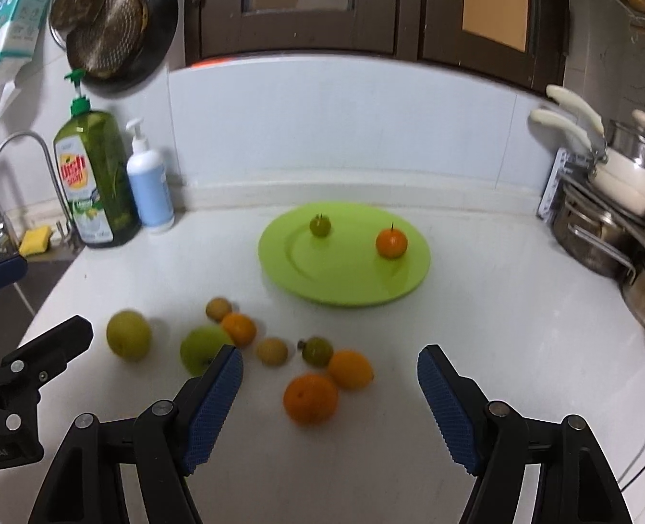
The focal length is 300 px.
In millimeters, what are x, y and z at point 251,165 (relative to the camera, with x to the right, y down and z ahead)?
(-120, -163, 473)

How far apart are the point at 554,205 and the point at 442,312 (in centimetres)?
42.7

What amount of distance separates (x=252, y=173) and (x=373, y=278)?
28.2 cm

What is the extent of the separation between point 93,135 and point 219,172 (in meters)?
0.233

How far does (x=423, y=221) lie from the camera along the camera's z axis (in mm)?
481

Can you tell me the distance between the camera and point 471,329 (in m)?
0.295

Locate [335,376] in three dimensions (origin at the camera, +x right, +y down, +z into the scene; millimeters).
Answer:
(10, 95, 233)

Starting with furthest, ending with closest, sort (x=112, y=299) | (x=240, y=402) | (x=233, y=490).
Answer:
1. (x=112, y=299)
2. (x=240, y=402)
3. (x=233, y=490)

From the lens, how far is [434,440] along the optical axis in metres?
0.199

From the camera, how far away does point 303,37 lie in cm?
39.7

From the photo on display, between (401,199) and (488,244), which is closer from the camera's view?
(488,244)

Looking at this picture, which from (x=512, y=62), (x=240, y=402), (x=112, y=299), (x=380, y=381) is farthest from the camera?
(x=512, y=62)

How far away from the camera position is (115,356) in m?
0.250

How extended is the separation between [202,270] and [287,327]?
0.151m

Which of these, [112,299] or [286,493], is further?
[112,299]

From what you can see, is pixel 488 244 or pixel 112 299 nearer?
pixel 112 299

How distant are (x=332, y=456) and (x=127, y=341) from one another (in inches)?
8.20

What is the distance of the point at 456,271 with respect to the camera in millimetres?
376

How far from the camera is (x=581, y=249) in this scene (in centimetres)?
38.5

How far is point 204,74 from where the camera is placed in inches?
14.51

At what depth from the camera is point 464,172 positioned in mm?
490

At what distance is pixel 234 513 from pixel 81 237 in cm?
47.9

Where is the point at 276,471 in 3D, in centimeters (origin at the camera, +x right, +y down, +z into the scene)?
(-3.6, 15.7, 18.1)
